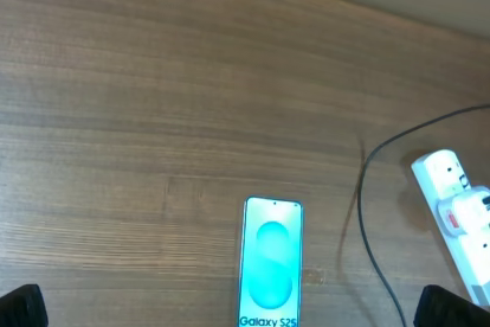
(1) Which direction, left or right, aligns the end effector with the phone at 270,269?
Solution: right
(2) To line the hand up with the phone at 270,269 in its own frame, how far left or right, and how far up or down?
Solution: right 3.9 centimetres; down 21.2 centimetres
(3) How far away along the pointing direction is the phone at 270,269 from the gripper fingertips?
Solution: 26.0 centimetres
